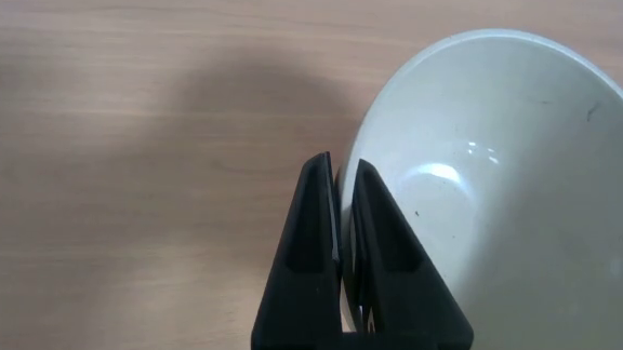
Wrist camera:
Locate a bowl and estimate the distance from the camera (inches). Answer in JSON. Answer: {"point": [508, 201], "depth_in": 6.4}
